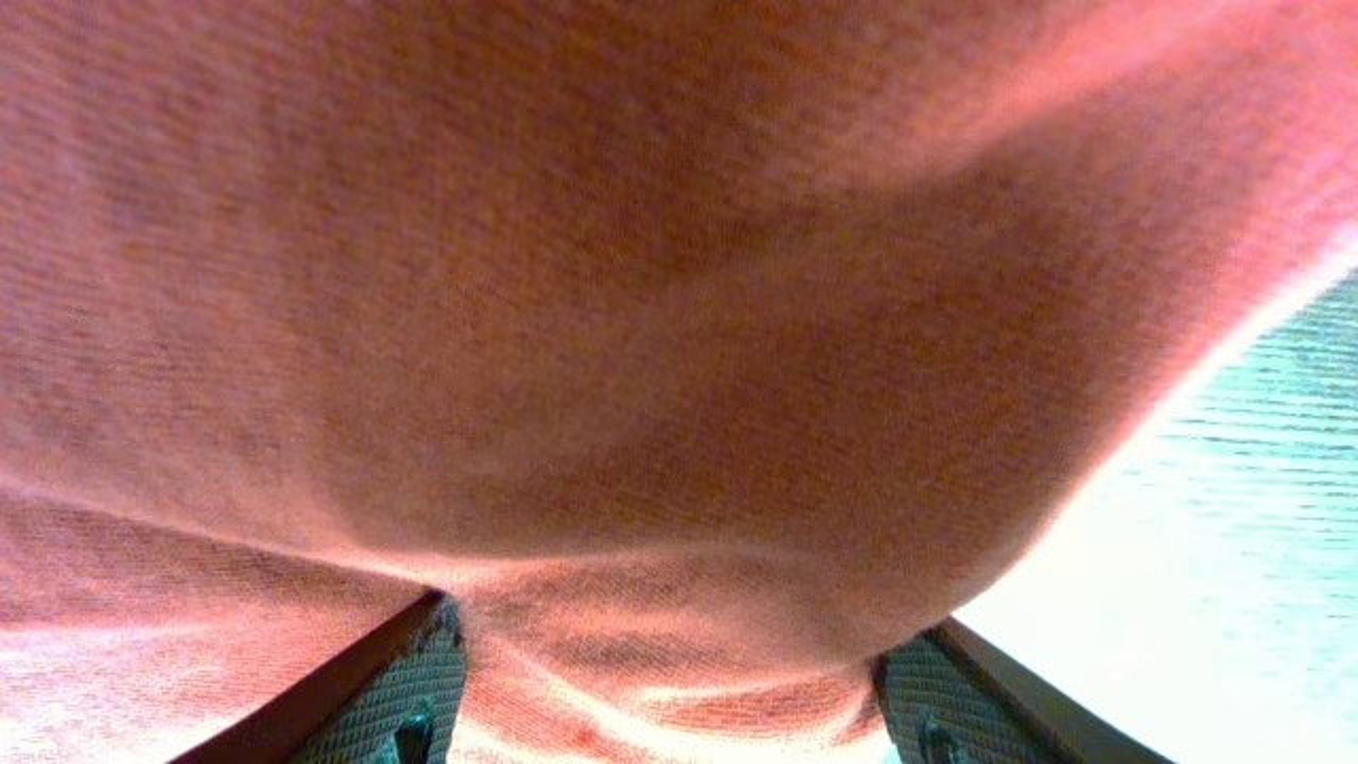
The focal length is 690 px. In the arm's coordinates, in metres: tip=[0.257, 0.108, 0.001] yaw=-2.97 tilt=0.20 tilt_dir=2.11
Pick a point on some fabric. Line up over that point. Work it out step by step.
Fabric: at (639, 319)
Spot straight below the gripper: (669, 602)
Offset right in the image: about -0.003 m
Offset up in the image: about 0.044 m
Image right, in the arm's axes = (cos(yaw), sin(yaw)) = (cos(-2.97), sin(-2.97)) = (-0.985, -0.171)
Image up, in the arm's axes = (-sin(yaw), cos(yaw)) = (0.171, -0.985)
Move = offset right * image right + offset up * image up = -0.003 * (-0.985, -0.171) + 0.044 * (0.171, -0.985) = (0.010, -0.043) m
New position = tip + move = (0.257, 0.108) + (0.010, -0.043) = (0.267, 0.065) m
Distance to move = sqrt(0.010^2 + (-0.043)^2) = 0.044 m
Already lined up (within 0.02 m)? 0.044 >= 0.02, so no
